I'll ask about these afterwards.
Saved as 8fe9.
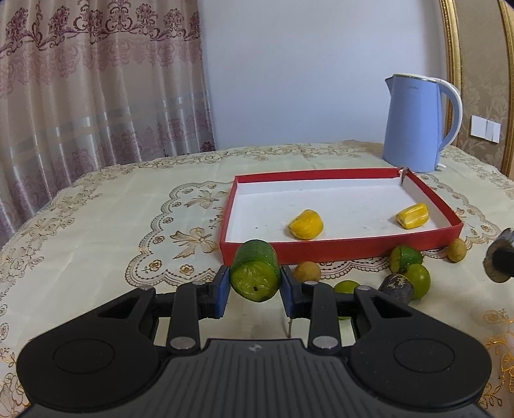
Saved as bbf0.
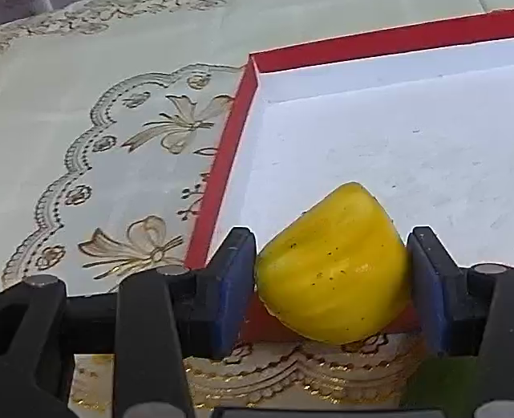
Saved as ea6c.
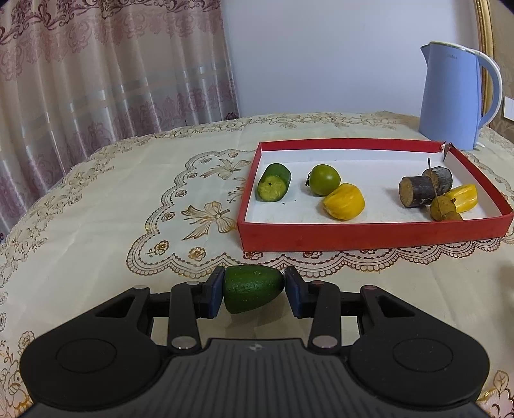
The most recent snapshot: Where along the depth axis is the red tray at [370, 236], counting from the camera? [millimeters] ~183 mm.
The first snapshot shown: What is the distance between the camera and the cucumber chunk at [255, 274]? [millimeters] ~125 mm.
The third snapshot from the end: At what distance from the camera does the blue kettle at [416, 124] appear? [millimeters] ~442 mm.
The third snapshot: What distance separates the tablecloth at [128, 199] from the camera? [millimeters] ~321 mm.
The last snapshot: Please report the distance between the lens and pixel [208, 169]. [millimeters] ~362 mm.
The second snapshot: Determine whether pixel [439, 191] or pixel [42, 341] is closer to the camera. Pixel [42, 341].
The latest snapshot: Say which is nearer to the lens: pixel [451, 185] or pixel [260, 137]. Pixel [451, 185].
